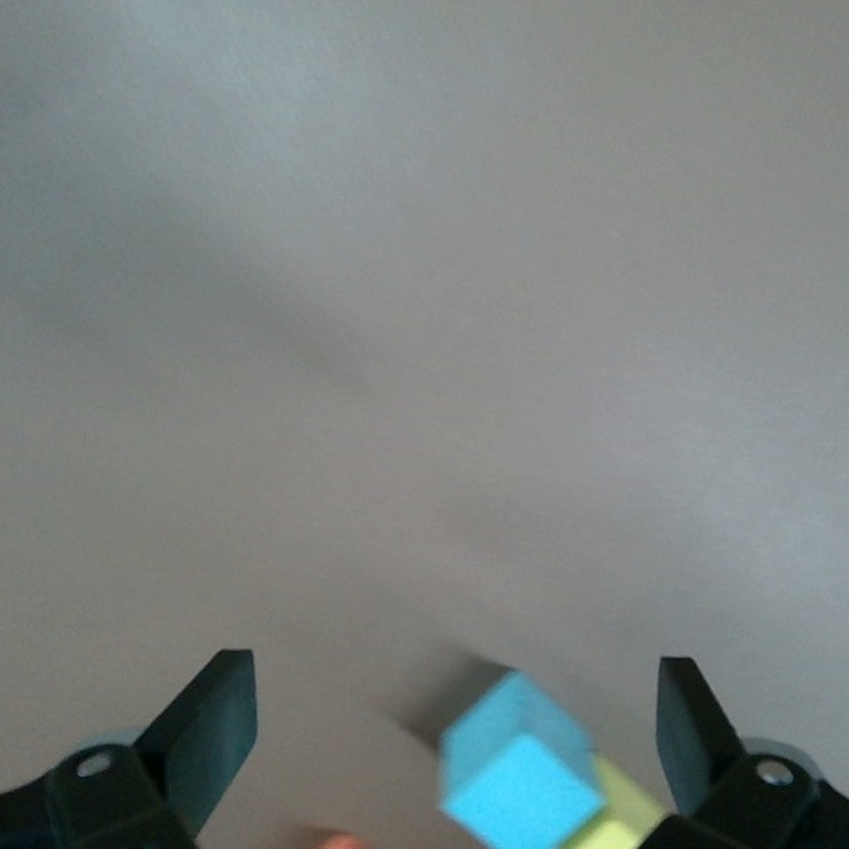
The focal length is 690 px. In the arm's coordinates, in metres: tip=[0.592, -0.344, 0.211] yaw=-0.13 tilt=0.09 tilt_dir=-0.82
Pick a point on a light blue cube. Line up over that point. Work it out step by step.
Light blue cube: at (520, 787)
Where the gripper would land: (453, 488)
Offset right in the image ≈ 0.029 m
Offset up in the image ≈ -0.144 m
Image right, in the arm's axes = (cos(yaw), sin(yaw)) = (cos(-0.13), sin(-0.13)) = (0.992, -0.130)
Image up, in the arm's axes = (-sin(yaw), cos(yaw)) = (0.130, 0.992)
Move = offset right × image right + offset up × image up = 0.029 × (0.992, -0.130) + (-0.144) × (0.130, 0.992) = (0.010, -0.147) m
New position = tip + move = (0.592, -0.344) + (0.010, -0.147) = (0.602, -0.491) m
Length of the move = √(0.010² + (-0.147)²) = 0.147 m
Already lined up (within 0.02 m)? 0.147 ≥ 0.02, so no
